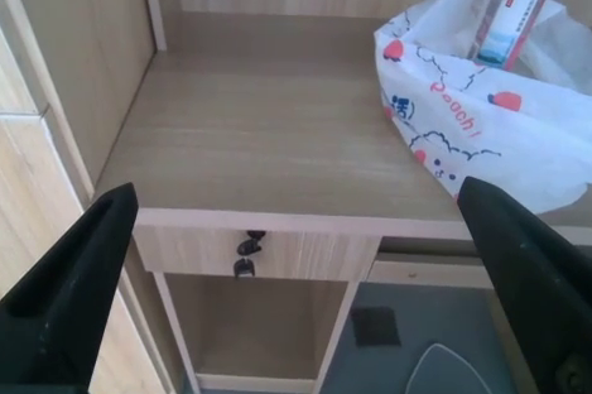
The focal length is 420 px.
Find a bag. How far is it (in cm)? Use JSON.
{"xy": [497, 126], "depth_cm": 39.8}
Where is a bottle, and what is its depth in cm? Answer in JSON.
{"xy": [508, 23], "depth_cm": 34.3}
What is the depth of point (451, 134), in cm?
42.4
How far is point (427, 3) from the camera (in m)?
0.51
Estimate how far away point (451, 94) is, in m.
0.42
